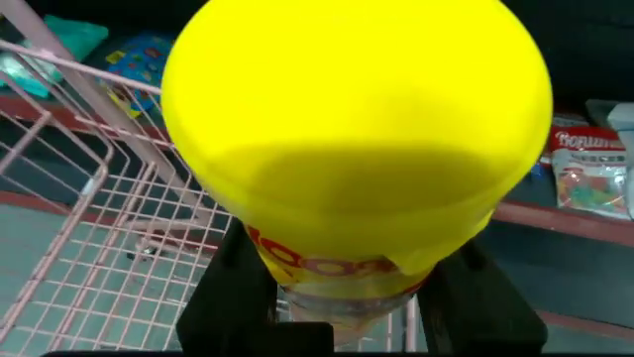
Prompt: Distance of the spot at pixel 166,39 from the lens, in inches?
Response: Its depth is about 26.9 inches.

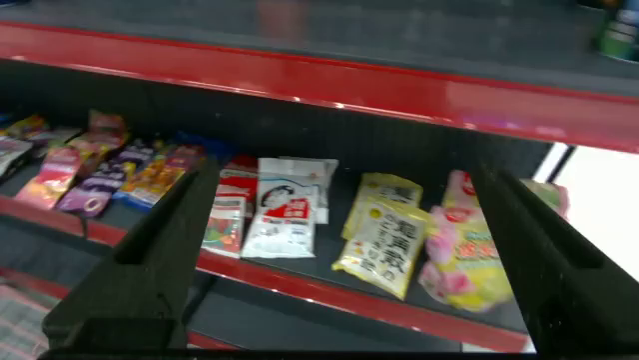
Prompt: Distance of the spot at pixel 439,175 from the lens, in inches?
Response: Its depth is about 27.8 inches.

